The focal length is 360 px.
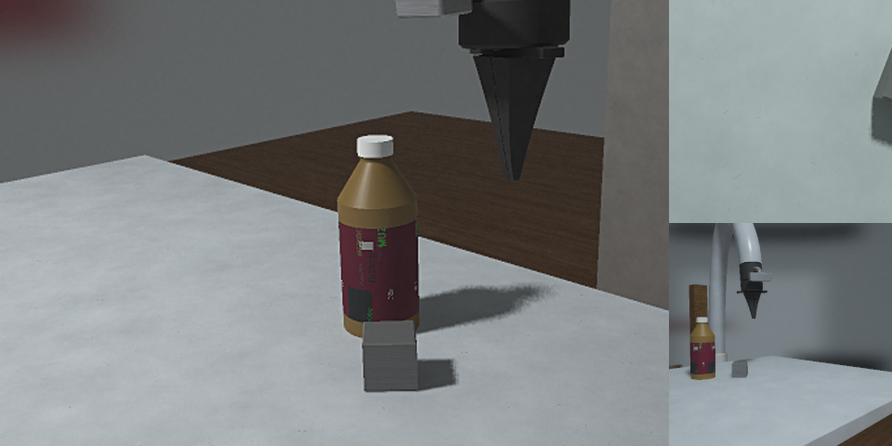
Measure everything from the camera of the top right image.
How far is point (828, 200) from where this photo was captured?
0.274m

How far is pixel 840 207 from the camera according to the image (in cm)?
27.3

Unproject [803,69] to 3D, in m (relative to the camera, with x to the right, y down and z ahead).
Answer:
(0.018, -0.032, 0.272)

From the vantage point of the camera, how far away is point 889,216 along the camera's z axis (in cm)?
27.0

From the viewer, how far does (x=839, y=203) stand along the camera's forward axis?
0.897 feet

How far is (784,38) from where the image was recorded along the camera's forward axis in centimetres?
27.3

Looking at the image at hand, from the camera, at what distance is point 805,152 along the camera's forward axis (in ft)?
0.901

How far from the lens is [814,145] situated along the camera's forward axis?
274 mm

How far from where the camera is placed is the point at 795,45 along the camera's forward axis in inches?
10.71

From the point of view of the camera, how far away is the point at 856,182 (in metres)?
0.271
